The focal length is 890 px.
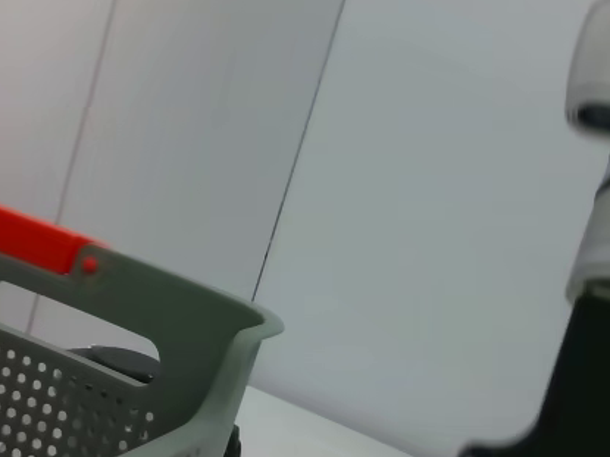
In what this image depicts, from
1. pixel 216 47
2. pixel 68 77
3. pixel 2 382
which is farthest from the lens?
pixel 216 47

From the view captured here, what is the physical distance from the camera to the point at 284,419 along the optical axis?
0.905 metres

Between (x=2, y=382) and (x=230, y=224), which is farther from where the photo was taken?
(x=230, y=224)

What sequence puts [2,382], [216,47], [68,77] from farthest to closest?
[216,47] > [68,77] > [2,382]

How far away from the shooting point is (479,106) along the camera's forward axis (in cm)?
93.3

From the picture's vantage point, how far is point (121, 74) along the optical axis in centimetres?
69.9

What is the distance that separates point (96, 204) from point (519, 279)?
439 mm

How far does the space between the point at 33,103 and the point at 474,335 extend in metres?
0.518

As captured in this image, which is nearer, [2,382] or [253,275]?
[2,382]

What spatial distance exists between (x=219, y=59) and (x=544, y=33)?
32.9 cm

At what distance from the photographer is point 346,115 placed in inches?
38.62

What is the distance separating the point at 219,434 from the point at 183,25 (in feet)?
1.522

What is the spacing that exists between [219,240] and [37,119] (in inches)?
13.67

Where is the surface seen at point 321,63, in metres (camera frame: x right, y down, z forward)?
(0.018, -0.184, 1.015)

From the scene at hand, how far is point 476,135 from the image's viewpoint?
934mm

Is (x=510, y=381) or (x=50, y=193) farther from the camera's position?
(x=510, y=381)

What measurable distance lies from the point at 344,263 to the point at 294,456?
0.814 ft

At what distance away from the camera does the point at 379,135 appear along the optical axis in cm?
96.8

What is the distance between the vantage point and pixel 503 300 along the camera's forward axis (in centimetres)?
92.1

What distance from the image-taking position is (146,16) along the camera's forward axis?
70.8cm

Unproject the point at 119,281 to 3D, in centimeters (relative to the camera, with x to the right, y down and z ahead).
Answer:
(-9.6, 2.8, 46.5)

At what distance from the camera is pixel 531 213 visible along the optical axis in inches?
35.99

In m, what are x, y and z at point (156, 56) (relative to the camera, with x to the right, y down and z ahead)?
(-0.120, -0.139, 0.736)
